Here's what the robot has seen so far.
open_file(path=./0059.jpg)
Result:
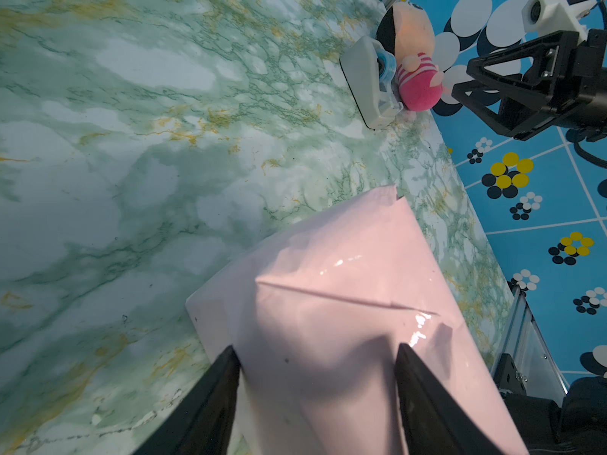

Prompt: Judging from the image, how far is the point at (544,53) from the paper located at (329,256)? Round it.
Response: Approx. 31 cm.

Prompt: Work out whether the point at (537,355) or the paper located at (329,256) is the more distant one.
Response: The point at (537,355).

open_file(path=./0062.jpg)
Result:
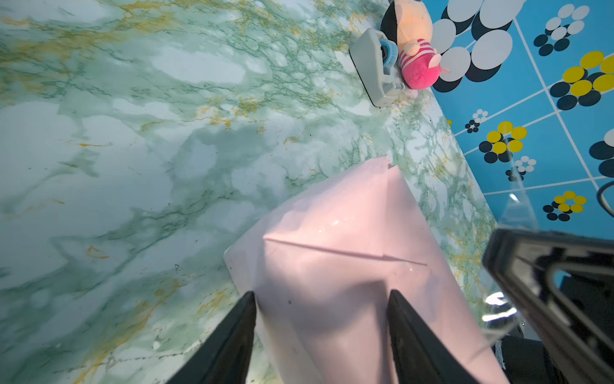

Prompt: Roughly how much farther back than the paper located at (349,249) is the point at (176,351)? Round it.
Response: Approx. 6 cm.

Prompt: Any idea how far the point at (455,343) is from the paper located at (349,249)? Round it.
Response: Approx. 7 cm.

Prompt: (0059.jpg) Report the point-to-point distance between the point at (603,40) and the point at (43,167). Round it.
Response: Approx. 44 cm.

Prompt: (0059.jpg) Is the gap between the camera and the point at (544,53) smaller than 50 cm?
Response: Yes.

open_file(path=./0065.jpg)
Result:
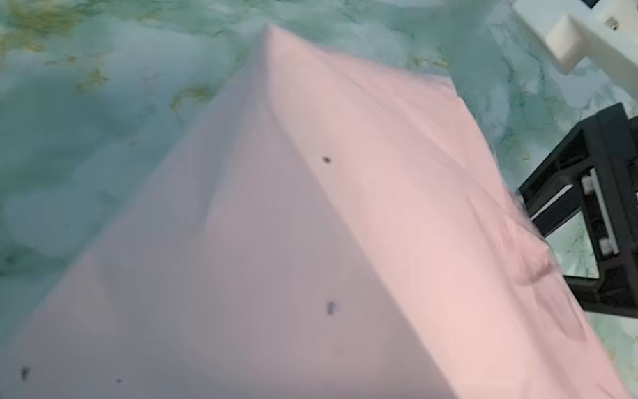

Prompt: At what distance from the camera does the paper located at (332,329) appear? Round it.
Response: Approx. 9 cm.

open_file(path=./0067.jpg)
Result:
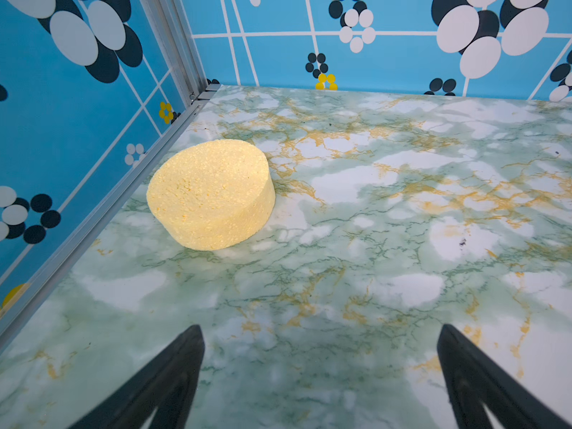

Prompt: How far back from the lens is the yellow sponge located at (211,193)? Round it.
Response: Approx. 21 cm.

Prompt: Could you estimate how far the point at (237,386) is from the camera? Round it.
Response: Approx. 16 cm.

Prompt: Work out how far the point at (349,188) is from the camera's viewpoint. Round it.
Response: Approx. 24 cm.

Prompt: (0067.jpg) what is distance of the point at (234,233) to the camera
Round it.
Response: Approx. 21 cm.

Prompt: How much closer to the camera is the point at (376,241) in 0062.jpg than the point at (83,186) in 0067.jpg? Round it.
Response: 21 cm.

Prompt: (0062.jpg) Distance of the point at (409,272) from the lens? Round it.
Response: Approx. 10 cm.

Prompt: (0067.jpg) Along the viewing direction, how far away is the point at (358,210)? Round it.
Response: Approx. 22 cm.

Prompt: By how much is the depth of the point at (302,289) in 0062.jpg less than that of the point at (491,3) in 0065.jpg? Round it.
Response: 26 cm.

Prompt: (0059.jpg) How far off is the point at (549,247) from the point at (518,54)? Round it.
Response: Approx. 45 cm.

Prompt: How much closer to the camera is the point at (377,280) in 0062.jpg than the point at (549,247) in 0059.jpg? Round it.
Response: 42 cm.

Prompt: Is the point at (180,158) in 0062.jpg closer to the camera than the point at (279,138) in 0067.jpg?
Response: Yes.

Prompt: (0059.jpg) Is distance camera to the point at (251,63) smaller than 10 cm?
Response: No.

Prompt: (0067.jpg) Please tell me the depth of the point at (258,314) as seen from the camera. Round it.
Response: Approx. 18 cm.

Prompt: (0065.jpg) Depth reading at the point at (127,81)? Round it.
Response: Approx. 25 cm.

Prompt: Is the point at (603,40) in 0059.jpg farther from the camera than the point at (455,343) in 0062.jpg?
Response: Yes.

